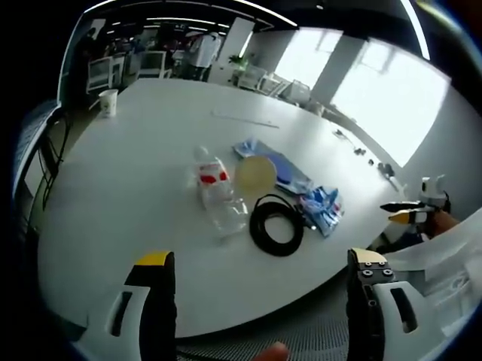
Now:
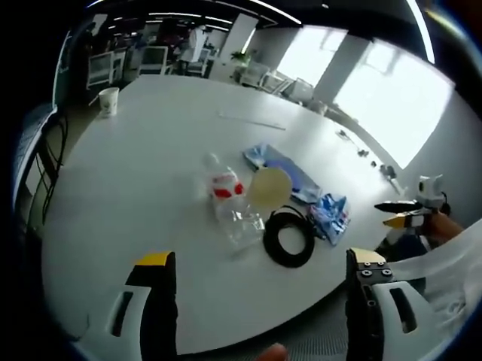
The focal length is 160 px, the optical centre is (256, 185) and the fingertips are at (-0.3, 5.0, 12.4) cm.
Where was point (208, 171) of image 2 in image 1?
[197, 161]
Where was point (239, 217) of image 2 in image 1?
[225, 204]
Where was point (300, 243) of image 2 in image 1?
[289, 232]
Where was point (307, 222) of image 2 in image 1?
[296, 212]
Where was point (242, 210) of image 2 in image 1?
[228, 198]
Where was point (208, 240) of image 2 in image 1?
[195, 226]
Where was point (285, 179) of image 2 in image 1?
[270, 167]
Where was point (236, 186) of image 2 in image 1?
[221, 173]
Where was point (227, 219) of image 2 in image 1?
[213, 206]
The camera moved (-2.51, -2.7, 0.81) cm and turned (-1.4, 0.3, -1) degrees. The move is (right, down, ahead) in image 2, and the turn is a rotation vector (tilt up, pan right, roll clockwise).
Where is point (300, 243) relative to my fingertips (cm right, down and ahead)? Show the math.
Match in image 1: (289, 232)
Lens distortion: too large to triangulate
Depth ≈ 28.2 cm
Right of the camera ≈ 8.4 cm
Down from the camera ≈ 11.0 cm
Offset = (right, down, depth) - fingertips = (8.4, 11.0, 28.2) - (-0.3, 5.0, 12.4) = (8.7, 6.0, 15.8) cm
Between the fingers? no
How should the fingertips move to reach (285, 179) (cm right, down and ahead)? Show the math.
Match in image 1: (270, 167)
Lens distortion: small
Without the rotation = (270, 167) rotated by (1.4, -0.3, 1) degrees = (270, 163)
Disparity in y = 163 - 179 = -16 px
Pixels from centre = 163 - 185 = -22 px
Depth = (focal length × move down - pixels from centre × move ahead) / disparity = (160 × (-2.7) - (-22) × 0.81) / (-16) = (-432 - (-17.82)) / (-16) = -414.18 / (-16) = 25.9 cm
Right of the camera = (x - centre x) × depth / focal length = (285 - 256) × 25.9 / 160 = 4.7 cm
Down from the camera = (y - centre y) × depth / focal length = (179 - 185) × 25.9 / 160 = -1.0 cm
Offset = (right, down, depth) - fingertips = (4.7, -1.0, 25.9) - (-0.3, 5.0, 12.4) = (5.0, -6.0, 13.5) cm
Between the fingers? no
